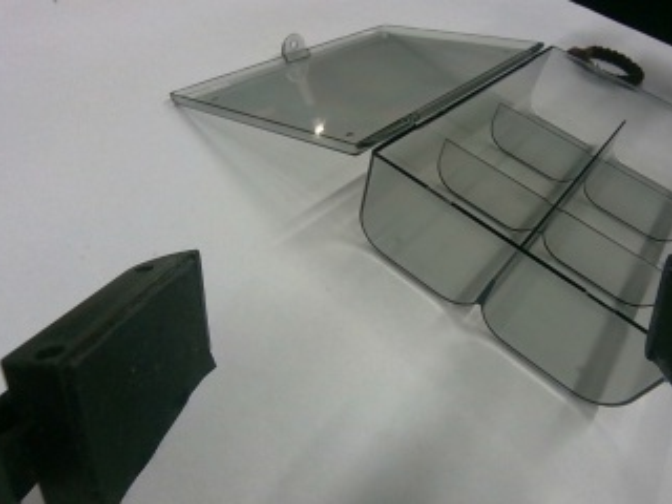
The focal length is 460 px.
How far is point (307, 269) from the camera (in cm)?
18.2
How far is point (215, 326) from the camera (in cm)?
15.8
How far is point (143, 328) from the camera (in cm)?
7.0
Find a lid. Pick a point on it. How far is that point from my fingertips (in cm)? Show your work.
Where the fingertips would meet: at (423, 282), depth ~ 11.4 cm
Lid: at (351, 89), depth ~ 27.9 cm
Ahead = object depth - fingertip depth = 27.9 - 11.4 = 16.5 cm
Right of the fingertips ~ -3.0 cm
Down from the fingertips ~ -10.8 cm
Straight-line distance = sqrt(ahead**2 + right**2 + down**2) = sqrt(16.5**2 + (-3.0)**2 + (-10.8)**2) = 19.9 cm
